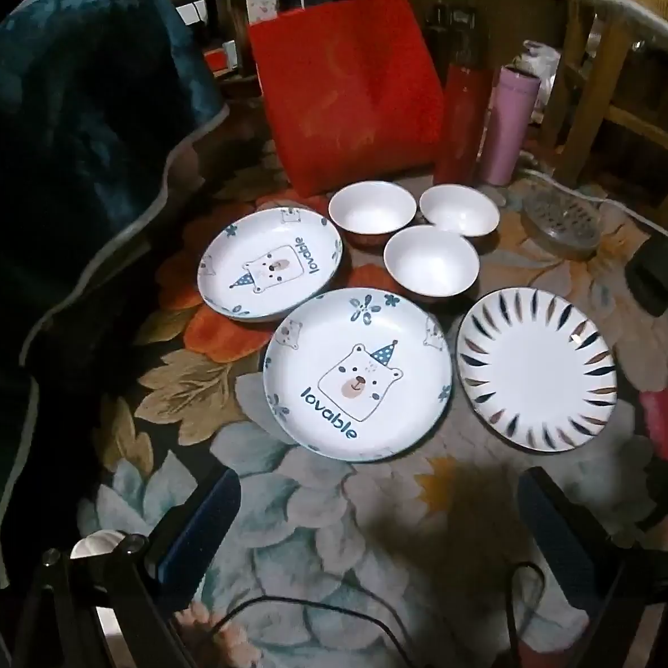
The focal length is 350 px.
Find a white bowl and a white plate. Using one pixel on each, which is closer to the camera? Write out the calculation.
White bowl: pixel (435, 262), depth ≈ 41.0 cm
White plate: pixel (356, 364), depth ≈ 36.7 cm
Compare the depths: 36.7 < 41.0
Answer: white plate
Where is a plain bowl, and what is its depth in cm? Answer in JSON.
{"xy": [369, 212], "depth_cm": 44.8}
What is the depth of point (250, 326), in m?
0.393
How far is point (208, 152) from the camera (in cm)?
57.5
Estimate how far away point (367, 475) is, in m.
0.326
